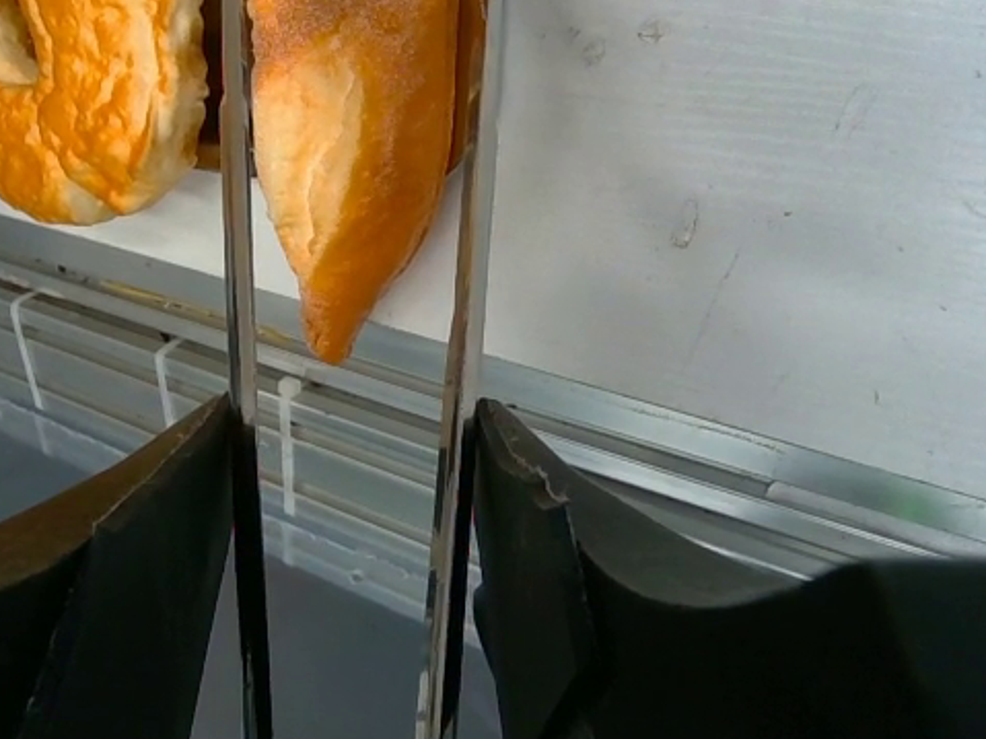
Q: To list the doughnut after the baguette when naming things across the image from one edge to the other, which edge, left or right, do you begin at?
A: right
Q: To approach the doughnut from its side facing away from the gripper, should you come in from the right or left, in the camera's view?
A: left
